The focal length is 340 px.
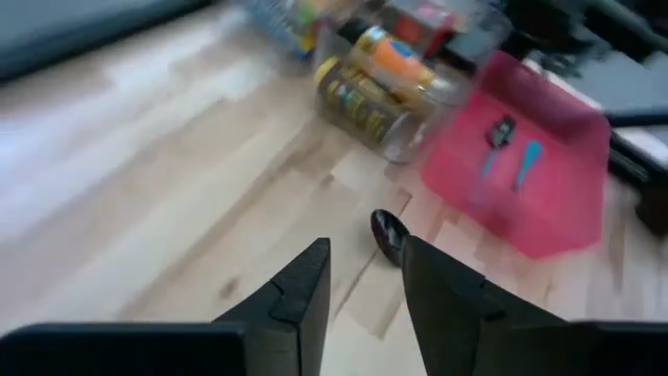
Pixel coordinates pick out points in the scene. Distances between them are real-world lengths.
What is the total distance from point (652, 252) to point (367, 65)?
1.486 feet

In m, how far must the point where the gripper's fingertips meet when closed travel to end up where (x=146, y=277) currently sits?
0.22

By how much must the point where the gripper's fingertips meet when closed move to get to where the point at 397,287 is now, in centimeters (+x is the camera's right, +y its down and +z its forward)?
(4.6, 7.0, 20.5)

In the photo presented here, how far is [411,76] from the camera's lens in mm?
349

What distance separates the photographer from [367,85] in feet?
1.20

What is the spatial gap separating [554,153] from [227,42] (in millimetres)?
480

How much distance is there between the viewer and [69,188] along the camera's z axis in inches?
10.84

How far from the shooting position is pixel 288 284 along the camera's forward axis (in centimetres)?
7.3

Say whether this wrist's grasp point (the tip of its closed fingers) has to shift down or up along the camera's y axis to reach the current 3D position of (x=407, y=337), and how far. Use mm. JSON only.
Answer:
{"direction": "down", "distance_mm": 108}

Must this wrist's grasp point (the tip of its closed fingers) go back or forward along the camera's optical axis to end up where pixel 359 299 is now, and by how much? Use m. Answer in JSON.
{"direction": "forward", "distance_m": 0.189}

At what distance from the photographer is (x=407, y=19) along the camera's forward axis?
1.432ft

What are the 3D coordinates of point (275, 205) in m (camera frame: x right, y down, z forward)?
(-0.059, 0.013, 0.323)

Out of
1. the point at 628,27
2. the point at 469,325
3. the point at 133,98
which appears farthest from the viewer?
the point at 628,27

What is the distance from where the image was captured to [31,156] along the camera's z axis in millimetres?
280

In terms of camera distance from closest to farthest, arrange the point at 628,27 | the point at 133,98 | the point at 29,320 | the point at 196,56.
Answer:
1. the point at 29,320
2. the point at 133,98
3. the point at 196,56
4. the point at 628,27

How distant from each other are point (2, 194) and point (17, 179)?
0.01m

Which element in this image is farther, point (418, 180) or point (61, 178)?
point (418, 180)

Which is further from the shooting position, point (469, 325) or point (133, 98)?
point (133, 98)

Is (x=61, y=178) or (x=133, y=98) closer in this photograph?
(x=61, y=178)

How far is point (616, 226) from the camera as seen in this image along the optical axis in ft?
1.49

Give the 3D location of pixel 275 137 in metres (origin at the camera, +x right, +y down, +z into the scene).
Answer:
(-0.067, -0.058, 0.365)

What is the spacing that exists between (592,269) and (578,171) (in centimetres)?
12.4

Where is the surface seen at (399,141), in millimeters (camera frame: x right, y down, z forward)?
(70, -56, 379)

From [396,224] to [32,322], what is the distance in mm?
284

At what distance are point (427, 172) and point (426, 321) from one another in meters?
0.31

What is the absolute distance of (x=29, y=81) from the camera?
1.036 feet

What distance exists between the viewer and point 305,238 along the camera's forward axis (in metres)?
0.31
